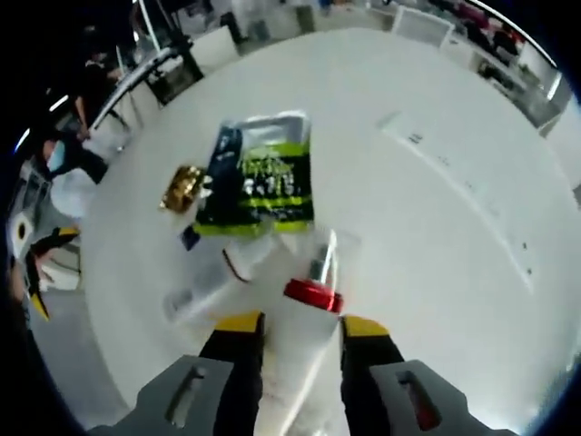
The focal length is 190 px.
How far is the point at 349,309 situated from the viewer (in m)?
0.133

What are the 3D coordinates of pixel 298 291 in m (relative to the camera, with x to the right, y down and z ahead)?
(-0.003, 0.037, 0.108)

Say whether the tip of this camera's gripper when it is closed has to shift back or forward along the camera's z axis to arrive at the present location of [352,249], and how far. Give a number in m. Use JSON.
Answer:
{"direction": "forward", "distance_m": 0.021}

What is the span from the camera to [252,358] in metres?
0.063

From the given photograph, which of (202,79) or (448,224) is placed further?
(202,79)

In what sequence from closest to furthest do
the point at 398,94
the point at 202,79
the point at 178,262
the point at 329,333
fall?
the point at 329,333, the point at 178,262, the point at 398,94, the point at 202,79

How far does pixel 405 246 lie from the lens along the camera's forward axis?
0.143 metres

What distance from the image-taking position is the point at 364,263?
0.144 meters

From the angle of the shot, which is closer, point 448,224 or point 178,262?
point 448,224

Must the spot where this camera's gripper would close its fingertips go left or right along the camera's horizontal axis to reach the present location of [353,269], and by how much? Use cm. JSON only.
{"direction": "right", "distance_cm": 2.8}

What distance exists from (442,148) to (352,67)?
0.226 metres

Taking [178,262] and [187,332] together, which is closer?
[187,332]

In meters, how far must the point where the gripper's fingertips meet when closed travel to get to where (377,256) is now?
0.060

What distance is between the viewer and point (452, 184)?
155mm

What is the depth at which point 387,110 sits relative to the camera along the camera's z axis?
0.200 meters

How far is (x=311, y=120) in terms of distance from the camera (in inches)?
8.04

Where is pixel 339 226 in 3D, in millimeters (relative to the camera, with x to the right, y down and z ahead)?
(31, -1, 156)

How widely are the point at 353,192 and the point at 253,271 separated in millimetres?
107

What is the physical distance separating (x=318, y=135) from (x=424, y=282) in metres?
0.178

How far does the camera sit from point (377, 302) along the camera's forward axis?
0.433 ft

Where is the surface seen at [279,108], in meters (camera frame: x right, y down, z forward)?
(-0.032, -0.160, 0.222)

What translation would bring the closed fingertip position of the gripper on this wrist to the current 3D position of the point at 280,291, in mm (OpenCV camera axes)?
(-28, -6, 17)

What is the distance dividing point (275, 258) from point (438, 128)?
0.844 ft

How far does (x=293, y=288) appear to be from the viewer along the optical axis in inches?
4.29

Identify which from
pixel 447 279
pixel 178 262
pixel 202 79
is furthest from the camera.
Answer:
pixel 202 79

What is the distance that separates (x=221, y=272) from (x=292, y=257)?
5.7cm

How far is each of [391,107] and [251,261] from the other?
0.251 meters
